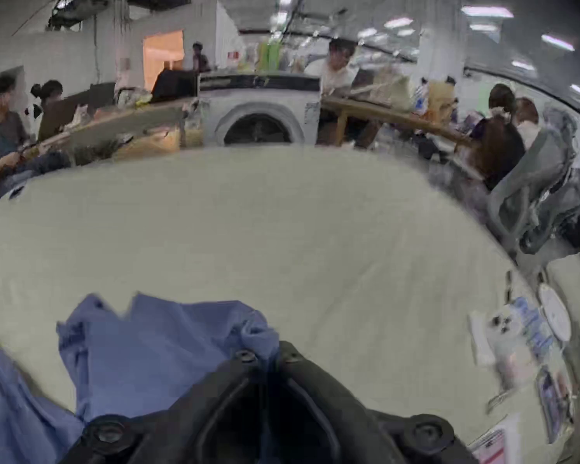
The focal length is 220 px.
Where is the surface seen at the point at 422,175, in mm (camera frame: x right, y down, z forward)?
(497, -213, 722)

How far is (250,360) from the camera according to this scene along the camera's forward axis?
85 millimetres

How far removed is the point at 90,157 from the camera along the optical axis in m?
1.041

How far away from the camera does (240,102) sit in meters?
0.917

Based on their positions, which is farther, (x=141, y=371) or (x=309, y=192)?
(x=309, y=192)

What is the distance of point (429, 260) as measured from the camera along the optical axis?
1.123ft

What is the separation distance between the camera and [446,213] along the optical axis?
0.504 metres

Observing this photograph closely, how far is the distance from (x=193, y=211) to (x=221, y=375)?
366 millimetres

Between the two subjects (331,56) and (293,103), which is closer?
(293,103)

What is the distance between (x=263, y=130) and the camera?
104.8 centimetres

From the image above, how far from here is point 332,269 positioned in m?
0.305

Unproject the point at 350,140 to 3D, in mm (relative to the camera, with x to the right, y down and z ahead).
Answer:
(534, -802, 1799)

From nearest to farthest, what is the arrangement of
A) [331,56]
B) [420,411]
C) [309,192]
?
[420,411]
[309,192]
[331,56]

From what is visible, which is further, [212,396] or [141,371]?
[141,371]

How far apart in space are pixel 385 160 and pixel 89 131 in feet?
4.285

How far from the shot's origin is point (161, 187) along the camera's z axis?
467mm

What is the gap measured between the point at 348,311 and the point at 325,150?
68.1 centimetres

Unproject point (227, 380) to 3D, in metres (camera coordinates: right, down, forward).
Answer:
(-0.023, 0.057, 0.070)

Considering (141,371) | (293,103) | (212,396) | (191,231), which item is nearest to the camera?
(212,396)

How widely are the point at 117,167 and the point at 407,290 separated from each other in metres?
0.894

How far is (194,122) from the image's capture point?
99.0cm

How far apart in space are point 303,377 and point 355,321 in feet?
0.624

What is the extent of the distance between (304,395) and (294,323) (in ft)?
0.573
